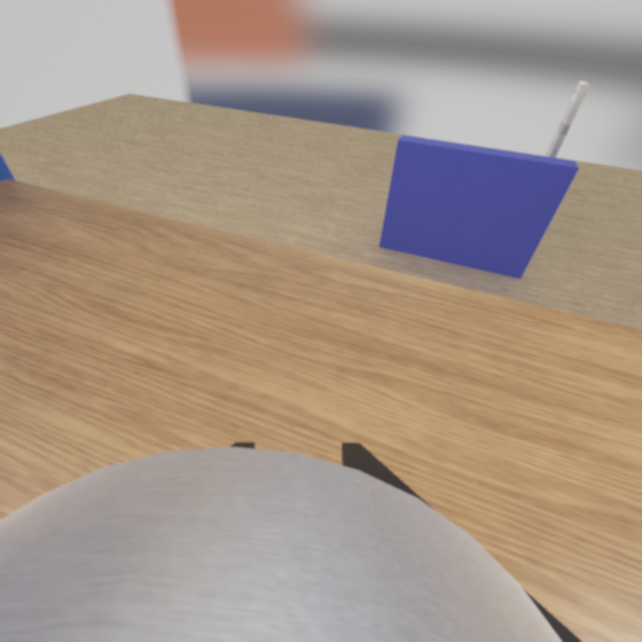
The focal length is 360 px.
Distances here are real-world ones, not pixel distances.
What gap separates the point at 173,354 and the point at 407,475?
0.252 meters

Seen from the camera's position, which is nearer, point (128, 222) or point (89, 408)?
point (89, 408)

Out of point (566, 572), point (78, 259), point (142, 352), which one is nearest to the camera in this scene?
point (566, 572)

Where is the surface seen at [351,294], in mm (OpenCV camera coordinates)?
(39, -34, 451)

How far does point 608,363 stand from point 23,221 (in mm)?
808

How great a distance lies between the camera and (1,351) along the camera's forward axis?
1.183 ft

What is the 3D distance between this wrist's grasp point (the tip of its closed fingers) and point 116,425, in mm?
233

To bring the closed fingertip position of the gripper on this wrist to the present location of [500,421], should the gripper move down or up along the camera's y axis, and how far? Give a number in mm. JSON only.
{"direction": "down", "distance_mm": 38}

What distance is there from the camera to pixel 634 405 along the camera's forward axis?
34.5 centimetres

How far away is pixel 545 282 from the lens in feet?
6.925

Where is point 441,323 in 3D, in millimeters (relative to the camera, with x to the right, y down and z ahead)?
(142, 3, 418)

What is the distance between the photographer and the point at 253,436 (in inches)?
12.01

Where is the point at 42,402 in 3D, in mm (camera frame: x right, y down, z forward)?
(-250, 74, 320)

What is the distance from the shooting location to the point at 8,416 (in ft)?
1.013

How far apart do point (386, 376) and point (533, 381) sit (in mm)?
150

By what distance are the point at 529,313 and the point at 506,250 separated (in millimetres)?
1838

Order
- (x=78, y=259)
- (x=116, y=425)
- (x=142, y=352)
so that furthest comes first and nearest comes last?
(x=78, y=259), (x=142, y=352), (x=116, y=425)

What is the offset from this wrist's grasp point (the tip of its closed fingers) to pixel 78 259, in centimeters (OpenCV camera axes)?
(-31.8, -13.7, 33.2)

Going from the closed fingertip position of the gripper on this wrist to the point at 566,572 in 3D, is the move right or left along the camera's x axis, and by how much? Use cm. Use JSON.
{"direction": "right", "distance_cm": 17.7}

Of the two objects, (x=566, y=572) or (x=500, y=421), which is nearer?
(x=566, y=572)

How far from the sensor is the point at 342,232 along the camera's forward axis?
244.3 cm

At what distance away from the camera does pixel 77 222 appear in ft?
1.805

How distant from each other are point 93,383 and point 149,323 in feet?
0.282

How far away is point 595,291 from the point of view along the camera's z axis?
206.5 cm

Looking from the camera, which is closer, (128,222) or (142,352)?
(142,352)

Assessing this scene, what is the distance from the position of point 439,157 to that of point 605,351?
173.2 cm

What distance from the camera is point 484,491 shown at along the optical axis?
279 mm
